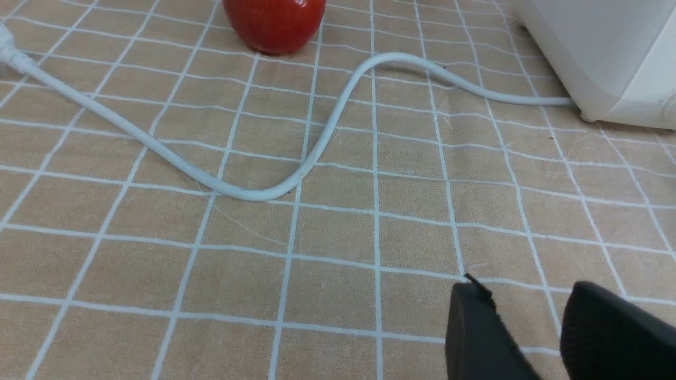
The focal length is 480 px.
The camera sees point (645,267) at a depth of 0.295 meters.
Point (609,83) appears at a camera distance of 0.354 meters.
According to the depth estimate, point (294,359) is 0.198 meters from the camera.
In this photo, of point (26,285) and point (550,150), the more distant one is point (550,150).
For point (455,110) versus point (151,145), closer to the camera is point (151,145).
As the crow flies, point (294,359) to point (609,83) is 0.307 meters.
